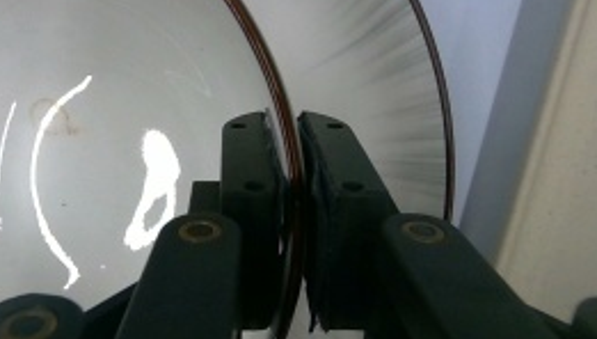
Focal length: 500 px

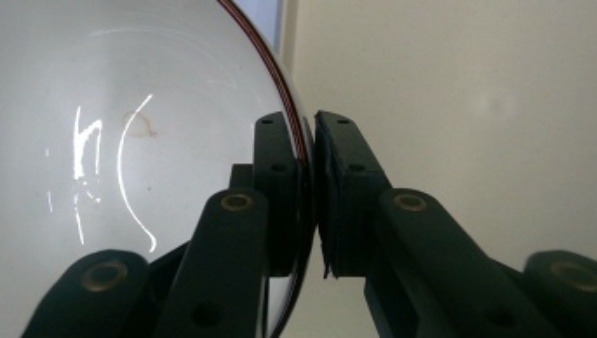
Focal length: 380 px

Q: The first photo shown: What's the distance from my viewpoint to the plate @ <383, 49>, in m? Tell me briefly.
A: It's 0.142 m away.
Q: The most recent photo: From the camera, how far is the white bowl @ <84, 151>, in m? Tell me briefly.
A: 0.155 m or so.
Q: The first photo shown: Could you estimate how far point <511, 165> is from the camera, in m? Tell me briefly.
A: I'd say 0.142 m.
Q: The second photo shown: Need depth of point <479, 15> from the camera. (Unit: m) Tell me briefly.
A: Looks like 0.231 m.
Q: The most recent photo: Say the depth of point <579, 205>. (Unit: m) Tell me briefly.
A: Roughly 0.236 m.
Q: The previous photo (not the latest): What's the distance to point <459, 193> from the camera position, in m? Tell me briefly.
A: The camera is 0.144 m from point <459, 193>.
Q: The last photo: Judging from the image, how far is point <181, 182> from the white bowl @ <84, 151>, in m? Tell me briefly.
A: Somewhere around 0.046 m.
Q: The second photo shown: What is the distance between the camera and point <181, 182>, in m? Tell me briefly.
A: 0.152 m from the camera.
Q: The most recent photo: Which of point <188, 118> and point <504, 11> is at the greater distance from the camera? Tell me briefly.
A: Point <504, 11> is further away.
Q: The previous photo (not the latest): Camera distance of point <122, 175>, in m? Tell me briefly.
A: It's roughly 0.145 m from the lens.
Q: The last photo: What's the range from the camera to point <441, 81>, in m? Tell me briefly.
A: 0.238 m.
